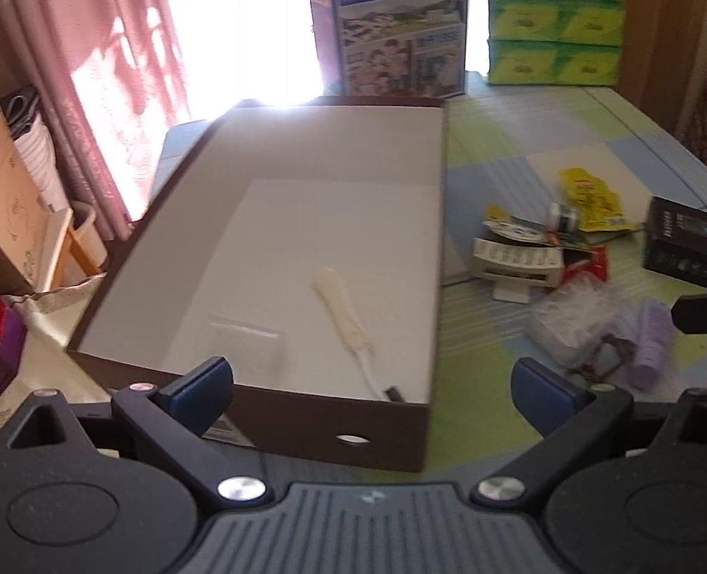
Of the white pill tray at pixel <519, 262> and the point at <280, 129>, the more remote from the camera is the point at <280, 129>.
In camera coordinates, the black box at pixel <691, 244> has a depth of 14.3 inches.
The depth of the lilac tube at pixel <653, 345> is 12.4 inches.
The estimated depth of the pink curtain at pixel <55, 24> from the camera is 40.4 inches.
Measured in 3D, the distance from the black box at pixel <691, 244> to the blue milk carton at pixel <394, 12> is 18.6 inches.
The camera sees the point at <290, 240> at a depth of 18.8 inches.
